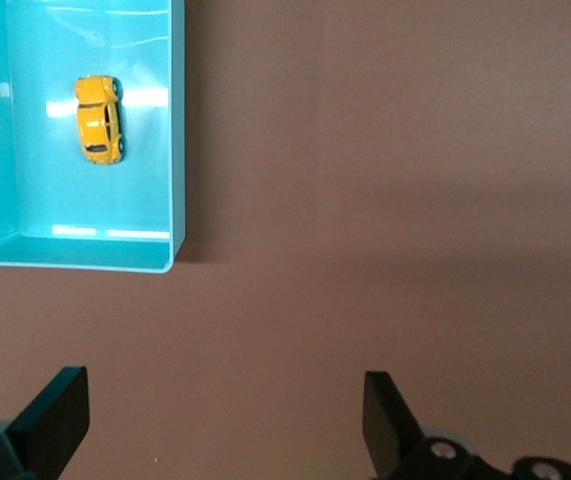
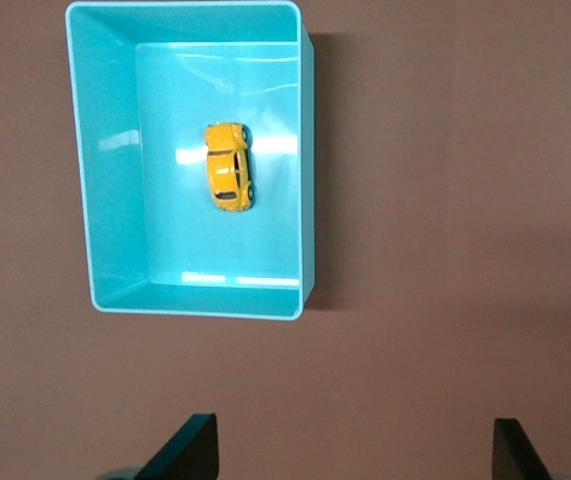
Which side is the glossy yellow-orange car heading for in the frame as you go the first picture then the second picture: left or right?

Right

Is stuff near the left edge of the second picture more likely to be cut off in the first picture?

Yes

